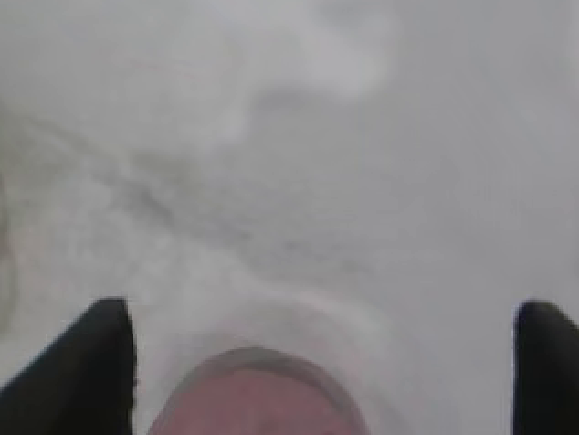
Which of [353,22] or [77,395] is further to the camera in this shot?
[353,22]

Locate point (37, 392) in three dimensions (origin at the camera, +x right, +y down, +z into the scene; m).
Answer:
(-0.025, 0.017, 0.098)

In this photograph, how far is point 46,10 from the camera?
247 millimetres

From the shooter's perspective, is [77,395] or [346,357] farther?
[346,357]

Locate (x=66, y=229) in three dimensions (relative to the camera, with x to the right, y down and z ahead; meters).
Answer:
(-0.060, 0.003, 0.257)

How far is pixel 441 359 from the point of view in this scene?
24.8cm

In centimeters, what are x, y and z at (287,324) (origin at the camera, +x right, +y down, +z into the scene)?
(0.0, 2.8, 25.2)

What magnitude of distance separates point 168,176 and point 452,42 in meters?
0.082

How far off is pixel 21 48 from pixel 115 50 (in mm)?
26

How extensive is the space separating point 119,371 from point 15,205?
0.155 m

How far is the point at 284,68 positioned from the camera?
0.240 m

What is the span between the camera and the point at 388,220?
0.797 feet

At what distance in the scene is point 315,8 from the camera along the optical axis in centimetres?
23.6

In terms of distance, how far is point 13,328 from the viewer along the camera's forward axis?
0.265 metres

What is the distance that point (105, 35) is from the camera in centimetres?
24.6

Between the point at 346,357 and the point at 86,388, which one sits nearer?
the point at 86,388

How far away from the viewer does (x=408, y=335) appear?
24.8cm

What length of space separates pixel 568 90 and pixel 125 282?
0.127 metres

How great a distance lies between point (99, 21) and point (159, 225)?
0.056 m

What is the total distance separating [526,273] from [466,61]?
5.6cm

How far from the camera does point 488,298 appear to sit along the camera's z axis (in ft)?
0.796
